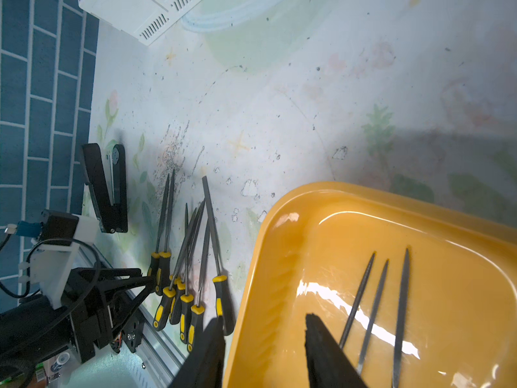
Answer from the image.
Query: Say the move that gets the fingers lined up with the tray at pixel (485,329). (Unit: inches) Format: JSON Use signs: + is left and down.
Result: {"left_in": -5.4, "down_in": 1.5}
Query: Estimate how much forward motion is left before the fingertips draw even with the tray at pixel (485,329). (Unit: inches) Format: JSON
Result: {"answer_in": 1.0}
